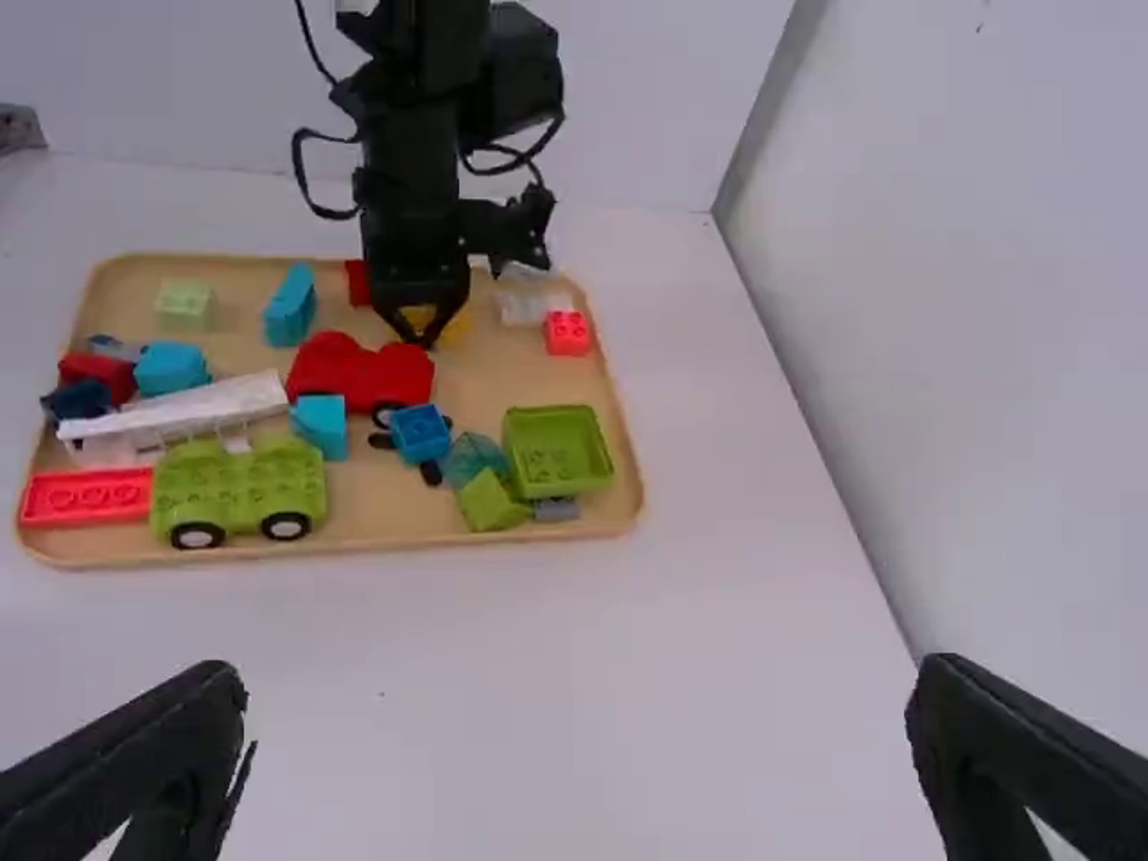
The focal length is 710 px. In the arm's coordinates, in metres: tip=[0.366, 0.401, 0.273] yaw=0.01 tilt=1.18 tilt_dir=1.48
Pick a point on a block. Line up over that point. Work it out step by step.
Block: pixel (316, 413)
Spot straight below the gripper: below the image
Offset right in the image ≈ -0.110 m
Offset up in the image ≈ 0.272 m
Image right, in the arm's axes = (cos(yaw), sin(yaw)) = (cos(0.01), sin(0.01)) = (1.000, 0.010)
Image up, in the arm's axes = (-sin(yaw), cos(yaw)) = (-0.010, 1.000)
Move = offset right × image right + offset up × image up = -0.110 × (1.000, 0.010) + 0.272 × (-0.010, 1.000) = (-0.113, 0.271) m
New position = tip + move = (0.366, 0.401) + (-0.113, 0.271) = (0.253, 0.672) m
Length of the move = √((-0.113)² + 0.271²) = 0.294 m
Lined up before moving (within 0.02 m)? 0.294 ≥ 0.02, so no
